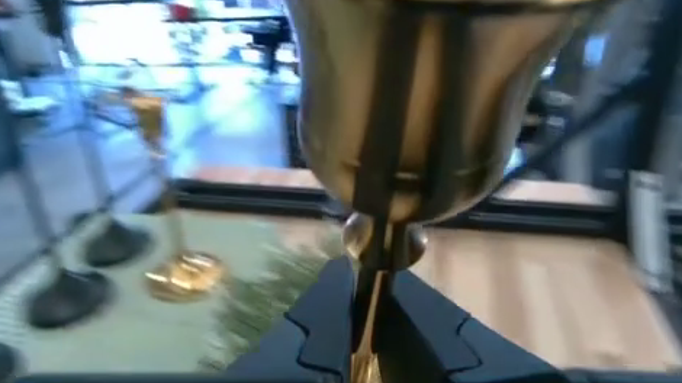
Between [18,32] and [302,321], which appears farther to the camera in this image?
[18,32]

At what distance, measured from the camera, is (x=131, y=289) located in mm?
421

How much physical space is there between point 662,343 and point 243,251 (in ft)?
1.60

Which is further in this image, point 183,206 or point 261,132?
point 261,132

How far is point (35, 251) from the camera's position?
239.0 cm

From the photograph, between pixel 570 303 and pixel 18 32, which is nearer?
pixel 570 303

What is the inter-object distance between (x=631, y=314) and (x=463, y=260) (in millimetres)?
218

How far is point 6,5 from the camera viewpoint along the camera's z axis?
4.50 m

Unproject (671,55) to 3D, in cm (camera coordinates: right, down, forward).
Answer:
(42.9, -17.6, 62.8)

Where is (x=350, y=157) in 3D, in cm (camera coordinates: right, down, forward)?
(0.1, -0.5, 7.0)

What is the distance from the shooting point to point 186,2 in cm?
433.4

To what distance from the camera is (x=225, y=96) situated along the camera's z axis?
4764 millimetres

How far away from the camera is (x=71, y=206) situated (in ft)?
9.26

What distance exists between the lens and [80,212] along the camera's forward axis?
273.9 cm

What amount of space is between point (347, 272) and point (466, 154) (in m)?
0.04

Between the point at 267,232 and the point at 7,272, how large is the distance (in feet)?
7.74

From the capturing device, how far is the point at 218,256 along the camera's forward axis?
466 mm
